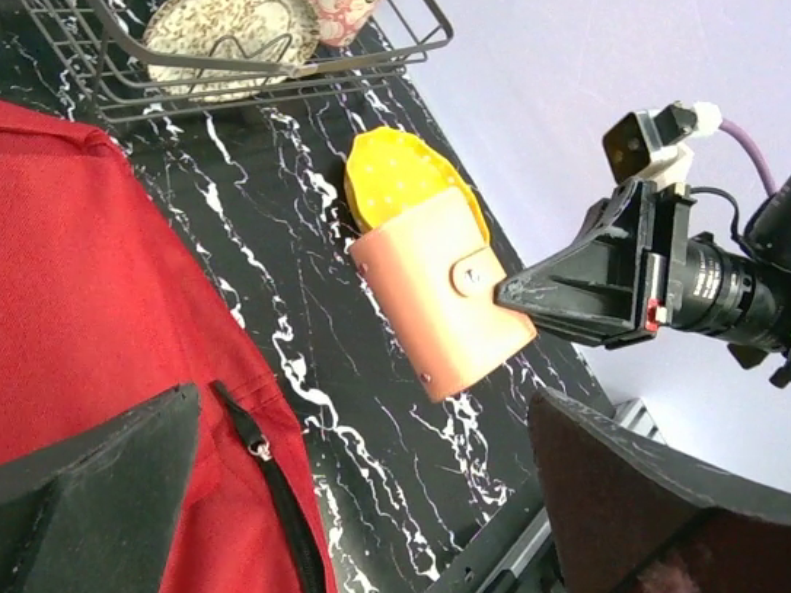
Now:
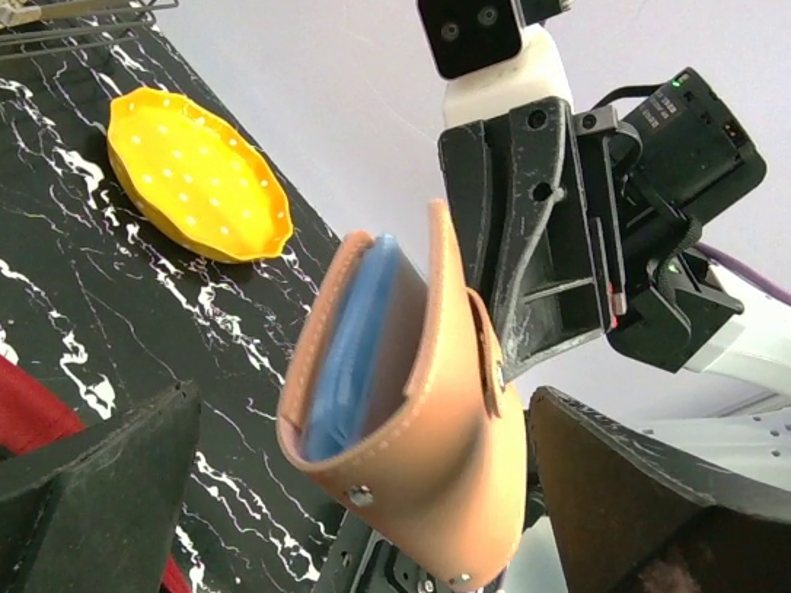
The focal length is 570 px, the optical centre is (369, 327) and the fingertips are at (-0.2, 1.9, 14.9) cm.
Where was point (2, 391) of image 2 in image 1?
[229, 346]
